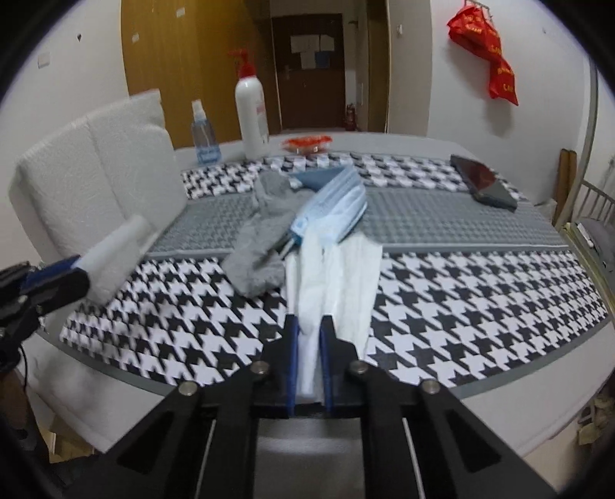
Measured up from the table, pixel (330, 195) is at 2.9 centimetres.
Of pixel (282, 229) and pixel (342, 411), pixel (342, 411) is higher.
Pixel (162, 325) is 0.0 centimetres above the table.
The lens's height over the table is 13.3 centimetres.
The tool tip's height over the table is 1.6 centimetres.
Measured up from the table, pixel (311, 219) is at 1.9 centimetres.
